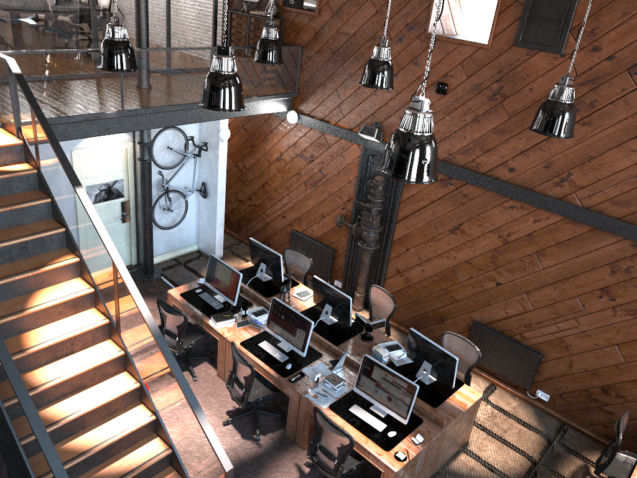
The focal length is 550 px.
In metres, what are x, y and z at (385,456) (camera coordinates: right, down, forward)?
(0.68, 2.20, 5.59)

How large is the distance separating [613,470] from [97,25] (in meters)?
8.94

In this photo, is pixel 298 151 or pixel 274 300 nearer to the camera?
pixel 274 300

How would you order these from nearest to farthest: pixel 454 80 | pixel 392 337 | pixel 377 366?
1. pixel 377 366
2. pixel 454 80
3. pixel 392 337

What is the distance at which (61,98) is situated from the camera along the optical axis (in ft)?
20.7

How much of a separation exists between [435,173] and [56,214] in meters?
3.84

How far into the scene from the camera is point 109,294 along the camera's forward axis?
5251 millimetres

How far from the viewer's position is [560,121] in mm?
5419

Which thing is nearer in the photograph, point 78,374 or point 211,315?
point 78,374

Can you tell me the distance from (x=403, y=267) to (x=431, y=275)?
0.50 meters

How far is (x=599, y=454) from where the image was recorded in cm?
696

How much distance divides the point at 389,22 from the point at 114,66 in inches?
147

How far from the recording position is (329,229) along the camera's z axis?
947 cm

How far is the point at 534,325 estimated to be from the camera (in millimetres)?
7387

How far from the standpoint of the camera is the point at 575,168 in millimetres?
6513

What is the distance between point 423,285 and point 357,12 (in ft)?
13.6

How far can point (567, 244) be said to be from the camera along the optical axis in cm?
681

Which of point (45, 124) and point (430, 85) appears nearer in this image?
point (45, 124)

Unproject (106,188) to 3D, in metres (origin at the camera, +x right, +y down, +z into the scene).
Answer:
(-3.42, -0.81, 8.87)

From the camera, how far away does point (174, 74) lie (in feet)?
23.9

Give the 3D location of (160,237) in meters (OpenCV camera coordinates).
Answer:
(-2.83, -0.03, 9.87)

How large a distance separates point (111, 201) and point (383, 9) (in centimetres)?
520

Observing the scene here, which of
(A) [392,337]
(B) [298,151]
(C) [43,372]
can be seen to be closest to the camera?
(C) [43,372]
